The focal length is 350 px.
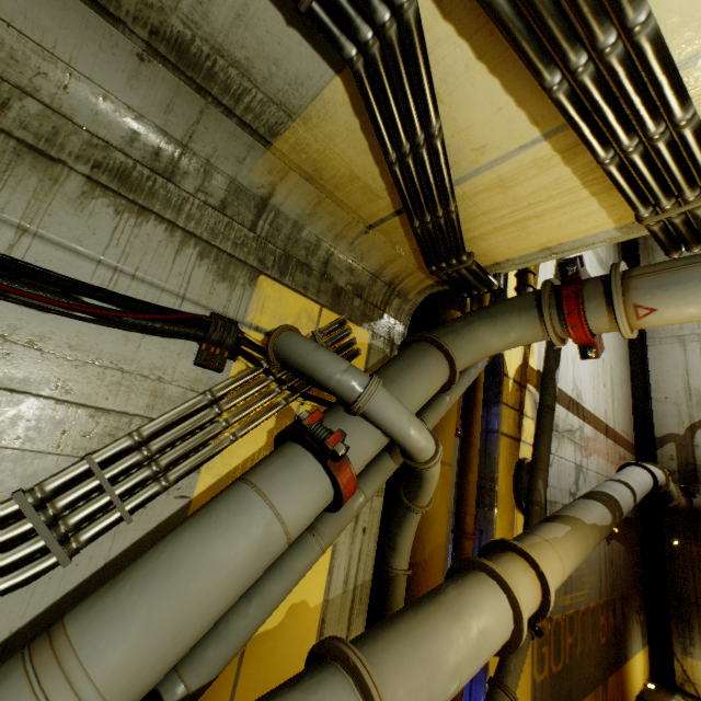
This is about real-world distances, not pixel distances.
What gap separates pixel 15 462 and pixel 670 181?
12.9 feet

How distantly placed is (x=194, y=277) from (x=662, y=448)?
14.4 metres

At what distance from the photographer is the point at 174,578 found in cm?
160

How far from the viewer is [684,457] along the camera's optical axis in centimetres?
1066

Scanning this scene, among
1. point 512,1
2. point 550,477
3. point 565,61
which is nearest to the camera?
point 512,1

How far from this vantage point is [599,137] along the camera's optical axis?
6.20 ft

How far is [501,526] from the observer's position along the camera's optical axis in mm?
5012

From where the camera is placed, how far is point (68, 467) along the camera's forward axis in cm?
188

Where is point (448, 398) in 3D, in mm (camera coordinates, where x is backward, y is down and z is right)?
(-3758, 511, 1051)

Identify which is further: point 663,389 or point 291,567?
point 663,389

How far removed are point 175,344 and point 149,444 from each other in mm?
652

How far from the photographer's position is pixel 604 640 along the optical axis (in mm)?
7391

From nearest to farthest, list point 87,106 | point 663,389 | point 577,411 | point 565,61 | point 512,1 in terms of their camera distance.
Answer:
point 512,1
point 565,61
point 87,106
point 577,411
point 663,389

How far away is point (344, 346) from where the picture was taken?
3.26 m

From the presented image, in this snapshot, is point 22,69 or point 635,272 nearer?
point 22,69

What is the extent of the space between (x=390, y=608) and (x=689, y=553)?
12007 millimetres

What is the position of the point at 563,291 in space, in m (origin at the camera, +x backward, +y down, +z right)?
(-3.01, -0.50, 1.83)

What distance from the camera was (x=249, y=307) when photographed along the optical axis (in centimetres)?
275

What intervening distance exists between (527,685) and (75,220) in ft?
24.7

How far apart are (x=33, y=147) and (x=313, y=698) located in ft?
10.5

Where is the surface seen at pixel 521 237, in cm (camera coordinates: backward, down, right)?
(-291, -94, 143)

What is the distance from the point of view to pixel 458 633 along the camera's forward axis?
2164 mm

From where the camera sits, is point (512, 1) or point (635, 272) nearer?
point (512, 1)
